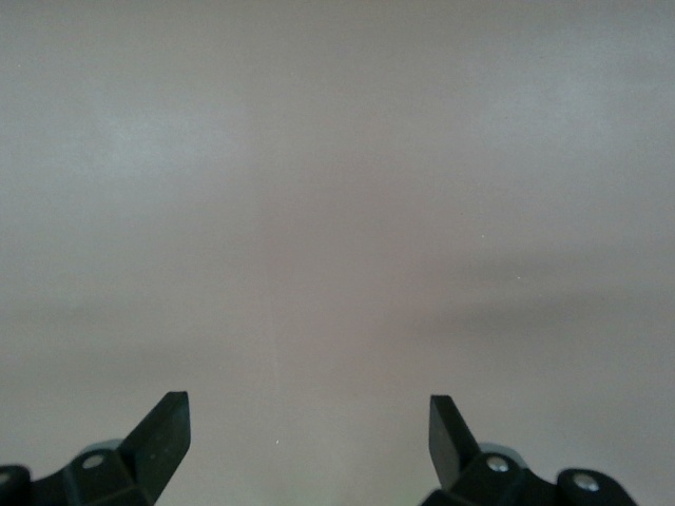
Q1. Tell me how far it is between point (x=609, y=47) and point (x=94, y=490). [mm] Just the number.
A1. 667

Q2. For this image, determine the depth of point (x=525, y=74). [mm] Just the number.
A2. 524

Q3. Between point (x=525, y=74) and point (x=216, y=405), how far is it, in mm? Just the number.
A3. 625

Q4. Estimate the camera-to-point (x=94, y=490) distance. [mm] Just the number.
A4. 96

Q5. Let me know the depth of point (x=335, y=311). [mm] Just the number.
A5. 575

